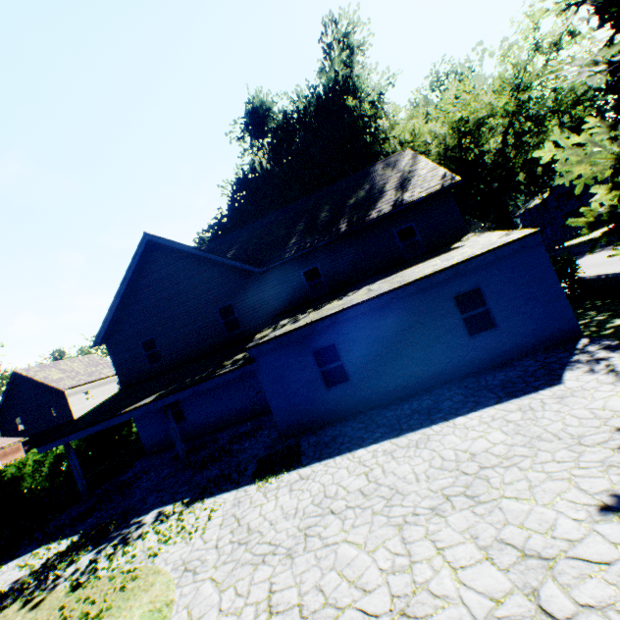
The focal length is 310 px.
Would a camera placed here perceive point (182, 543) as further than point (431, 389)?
No

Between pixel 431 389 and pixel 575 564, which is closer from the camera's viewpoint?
pixel 575 564

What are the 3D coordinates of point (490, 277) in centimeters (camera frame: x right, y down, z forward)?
(575, -105, 996)

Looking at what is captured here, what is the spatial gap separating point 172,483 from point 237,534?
6096 millimetres

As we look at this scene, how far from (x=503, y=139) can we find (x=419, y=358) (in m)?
18.7

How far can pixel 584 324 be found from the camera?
10380 millimetres

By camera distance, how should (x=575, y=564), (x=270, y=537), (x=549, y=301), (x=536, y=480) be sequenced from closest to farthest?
(x=575, y=564)
(x=536, y=480)
(x=270, y=537)
(x=549, y=301)

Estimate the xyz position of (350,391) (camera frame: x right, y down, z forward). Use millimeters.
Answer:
(1398, 2810, 10817)

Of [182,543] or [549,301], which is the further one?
[549,301]

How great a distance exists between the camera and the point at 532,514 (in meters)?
4.16

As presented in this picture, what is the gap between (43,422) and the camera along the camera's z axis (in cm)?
3696

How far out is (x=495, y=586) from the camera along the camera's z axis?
346 cm

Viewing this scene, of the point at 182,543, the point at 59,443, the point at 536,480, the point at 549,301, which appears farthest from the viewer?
the point at 59,443

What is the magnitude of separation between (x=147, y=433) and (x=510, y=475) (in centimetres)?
1833

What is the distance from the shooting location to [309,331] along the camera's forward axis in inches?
431

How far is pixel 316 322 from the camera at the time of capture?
10886 mm

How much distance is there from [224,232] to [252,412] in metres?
18.7

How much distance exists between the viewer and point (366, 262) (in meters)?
15.5

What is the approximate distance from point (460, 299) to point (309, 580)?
349 inches

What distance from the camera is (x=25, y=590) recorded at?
7.56m

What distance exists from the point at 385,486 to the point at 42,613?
24.4 feet

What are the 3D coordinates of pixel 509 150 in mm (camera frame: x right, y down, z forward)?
(12864, -10288, 20166)

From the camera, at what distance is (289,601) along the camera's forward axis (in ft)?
14.2
